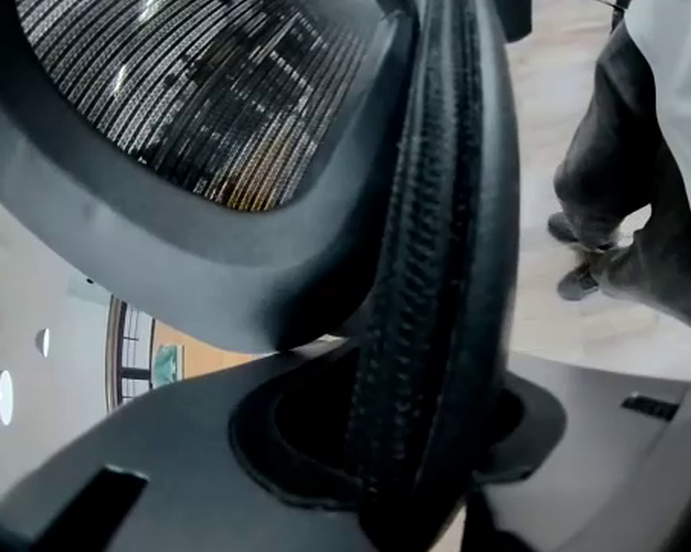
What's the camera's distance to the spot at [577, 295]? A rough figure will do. 643 mm.
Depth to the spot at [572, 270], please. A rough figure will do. 686 mm.
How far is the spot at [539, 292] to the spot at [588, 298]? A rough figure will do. 216 mm.
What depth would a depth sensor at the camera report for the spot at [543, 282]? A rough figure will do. 766 mm.
